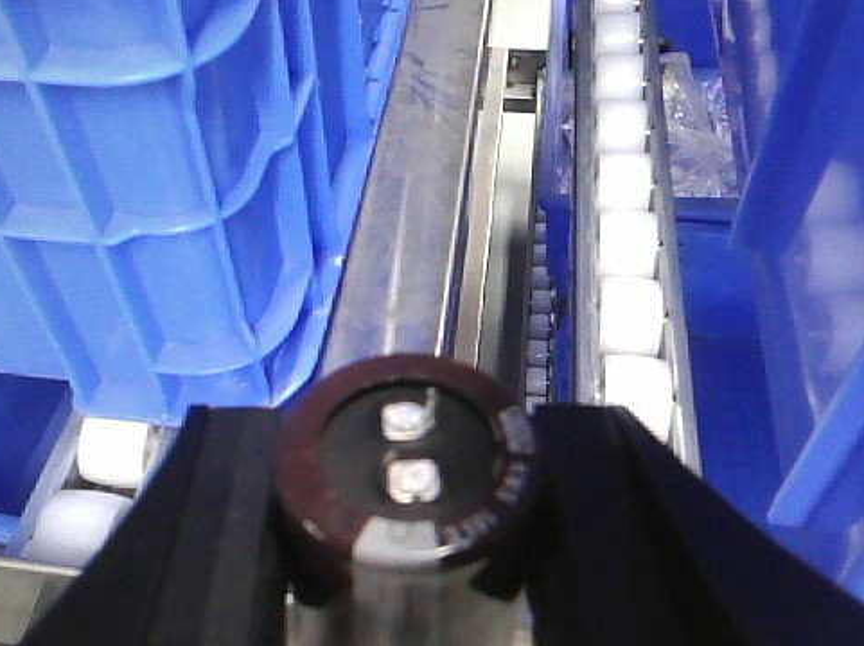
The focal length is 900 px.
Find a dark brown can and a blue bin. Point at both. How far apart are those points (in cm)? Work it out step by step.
Dark brown can: at (410, 472), depth: about 9.4 cm
Blue bin: at (101, 96), depth: about 19.1 cm
Gap across the image: about 8.4 cm
Depth gap = 19.1 - 9.4 = 9.7 cm
Total distance = sqrt(gap across the image^2 + depth gap^2) = sqrt(8.4^2 + 9.7^2) = 12.8 cm
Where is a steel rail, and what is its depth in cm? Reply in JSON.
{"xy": [417, 167], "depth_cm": 33.9}
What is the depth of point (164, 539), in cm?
8.6
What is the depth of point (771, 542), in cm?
8.1
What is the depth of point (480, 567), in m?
0.087
